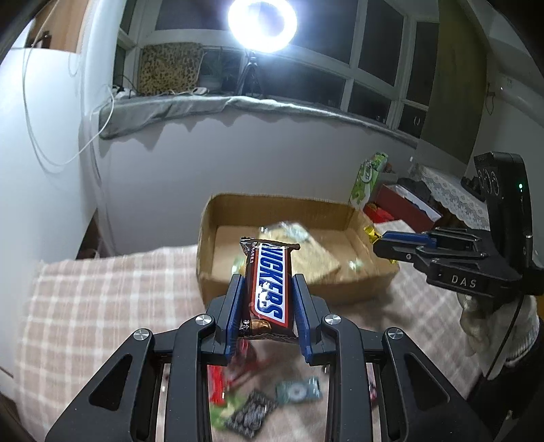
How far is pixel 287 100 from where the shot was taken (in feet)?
4.292

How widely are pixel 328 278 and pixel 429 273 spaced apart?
0.153 metres

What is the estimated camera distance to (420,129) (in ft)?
5.362

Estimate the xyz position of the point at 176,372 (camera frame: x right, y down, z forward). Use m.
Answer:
(-0.029, 0.046, 0.049)

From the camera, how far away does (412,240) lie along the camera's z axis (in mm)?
166

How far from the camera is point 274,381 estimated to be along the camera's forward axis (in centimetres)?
17.1

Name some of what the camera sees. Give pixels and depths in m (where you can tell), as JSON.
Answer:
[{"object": "patterned packet", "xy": [250, 417]}, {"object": "teal packet", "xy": [298, 391], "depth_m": 0.160}, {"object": "open cardboard box", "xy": [211, 218]}]

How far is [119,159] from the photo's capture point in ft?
1.663

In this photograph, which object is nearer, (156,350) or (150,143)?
(156,350)

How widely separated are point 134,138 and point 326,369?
2.297ft

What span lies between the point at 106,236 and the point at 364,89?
2108 millimetres

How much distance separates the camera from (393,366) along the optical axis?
0.163ft

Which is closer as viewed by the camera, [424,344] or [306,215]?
[424,344]

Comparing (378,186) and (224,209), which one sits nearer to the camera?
(224,209)

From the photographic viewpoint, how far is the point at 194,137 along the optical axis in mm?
575

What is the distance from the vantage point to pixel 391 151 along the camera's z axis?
0.930m

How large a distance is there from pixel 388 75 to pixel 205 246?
2256mm

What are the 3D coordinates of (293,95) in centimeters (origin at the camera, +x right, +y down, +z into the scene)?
(18.6, -96.3, 131.7)
